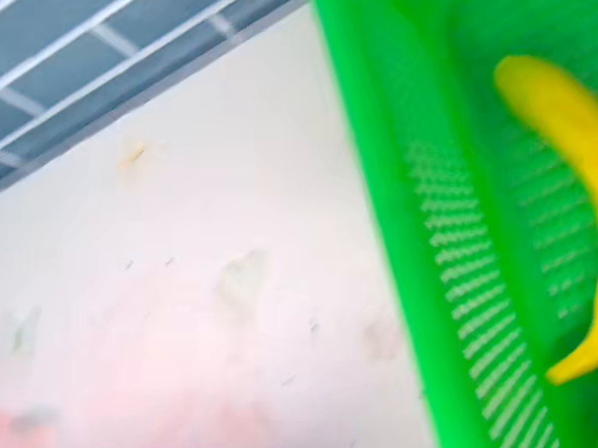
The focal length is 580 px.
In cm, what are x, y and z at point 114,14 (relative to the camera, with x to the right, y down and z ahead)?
(-11.5, -12.6, 42.7)

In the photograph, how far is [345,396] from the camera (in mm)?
316

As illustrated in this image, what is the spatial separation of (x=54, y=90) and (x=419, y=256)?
36.1 centimetres

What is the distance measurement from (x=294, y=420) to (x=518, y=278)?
0.147m

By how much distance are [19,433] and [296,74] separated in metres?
0.306

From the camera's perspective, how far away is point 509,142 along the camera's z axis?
0.995 feet

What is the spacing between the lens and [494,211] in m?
0.293

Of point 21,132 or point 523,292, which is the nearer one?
point 523,292

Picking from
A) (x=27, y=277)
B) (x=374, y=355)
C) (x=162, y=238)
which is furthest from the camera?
(x=27, y=277)

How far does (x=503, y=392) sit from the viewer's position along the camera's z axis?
216 millimetres

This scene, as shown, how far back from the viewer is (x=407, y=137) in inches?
9.93

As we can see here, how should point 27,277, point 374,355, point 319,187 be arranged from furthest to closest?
point 27,277, point 319,187, point 374,355

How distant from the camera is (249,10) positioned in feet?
1.420

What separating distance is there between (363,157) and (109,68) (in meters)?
0.294

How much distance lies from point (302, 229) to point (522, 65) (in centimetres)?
15.5

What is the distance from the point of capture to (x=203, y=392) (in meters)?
0.366

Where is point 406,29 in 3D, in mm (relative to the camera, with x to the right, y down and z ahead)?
(60, -96, 317)

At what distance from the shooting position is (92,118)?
0.511m

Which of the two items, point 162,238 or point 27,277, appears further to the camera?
point 27,277

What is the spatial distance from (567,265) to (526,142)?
0.067 metres

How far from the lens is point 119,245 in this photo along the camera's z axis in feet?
1.440

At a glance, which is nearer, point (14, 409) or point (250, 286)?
point (250, 286)

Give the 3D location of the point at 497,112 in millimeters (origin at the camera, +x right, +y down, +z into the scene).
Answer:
(111, -57, 311)
